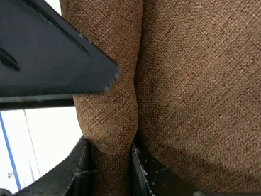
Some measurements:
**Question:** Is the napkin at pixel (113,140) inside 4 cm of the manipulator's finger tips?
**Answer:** Yes

